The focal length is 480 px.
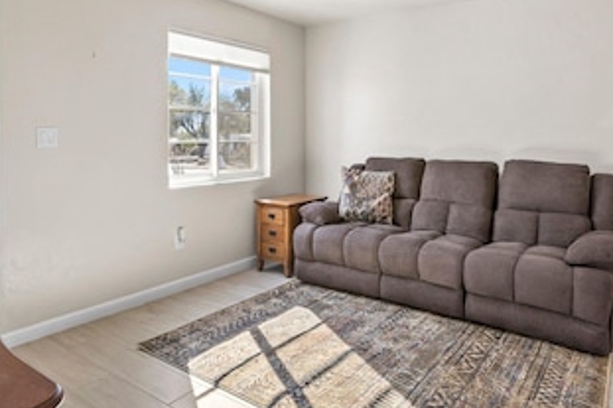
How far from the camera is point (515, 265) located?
3046 mm

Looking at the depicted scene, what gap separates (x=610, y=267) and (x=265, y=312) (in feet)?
7.00

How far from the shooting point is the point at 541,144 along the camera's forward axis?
3.77 metres

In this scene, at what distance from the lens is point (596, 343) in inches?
111

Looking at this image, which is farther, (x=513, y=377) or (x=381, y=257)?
(x=381, y=257)

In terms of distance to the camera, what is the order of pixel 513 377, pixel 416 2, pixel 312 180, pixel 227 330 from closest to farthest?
pixel 513 377 < pixel 227 330 < pixel 416 2 < pixel 312 180

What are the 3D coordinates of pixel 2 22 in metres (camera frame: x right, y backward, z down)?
(-1.74, -2.67, -1.05)

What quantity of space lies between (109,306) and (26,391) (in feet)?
9.46

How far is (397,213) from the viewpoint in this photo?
4.08 m

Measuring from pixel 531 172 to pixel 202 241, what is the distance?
263cm

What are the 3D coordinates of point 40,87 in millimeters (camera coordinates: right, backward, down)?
(-1623, -2894, -728)

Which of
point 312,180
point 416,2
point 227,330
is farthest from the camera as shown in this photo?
point 312,180

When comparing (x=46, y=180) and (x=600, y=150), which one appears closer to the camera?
(x=46, y=180)

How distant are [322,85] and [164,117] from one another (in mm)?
1859

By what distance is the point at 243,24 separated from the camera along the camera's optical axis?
4.20 metres

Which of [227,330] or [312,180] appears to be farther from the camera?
[312,180]

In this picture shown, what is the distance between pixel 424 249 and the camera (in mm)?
3396

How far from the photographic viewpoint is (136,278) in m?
3.62

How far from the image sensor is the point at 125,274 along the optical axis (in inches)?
139

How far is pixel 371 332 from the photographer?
3.15m

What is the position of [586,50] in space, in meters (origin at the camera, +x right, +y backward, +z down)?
(2.11, -3.47, -1.17)

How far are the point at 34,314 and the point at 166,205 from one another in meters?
1.11

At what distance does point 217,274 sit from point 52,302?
4.53ft
